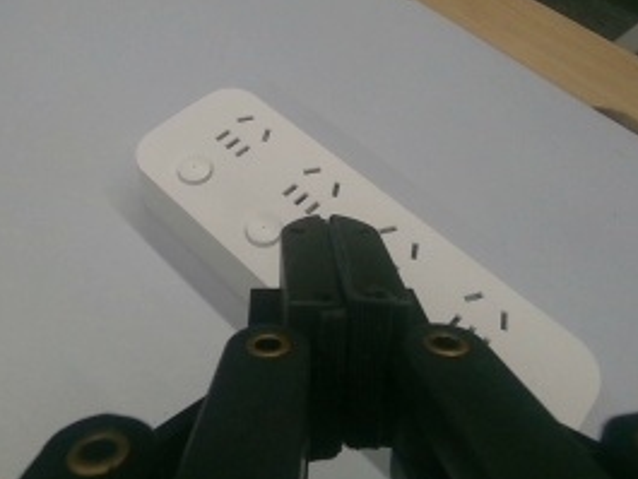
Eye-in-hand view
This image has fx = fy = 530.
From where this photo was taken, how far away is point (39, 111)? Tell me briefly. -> Point (39, 111) is at a depth of 26.5 cm.
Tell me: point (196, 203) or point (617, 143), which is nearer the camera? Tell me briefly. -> Of point (196, 203) and point (617, 143), the camera is closer to point (196, 203).
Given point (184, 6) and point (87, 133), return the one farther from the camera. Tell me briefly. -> Seen from the camera, of point (184, 6) and point (87, 133) the further one is point (184, 6).
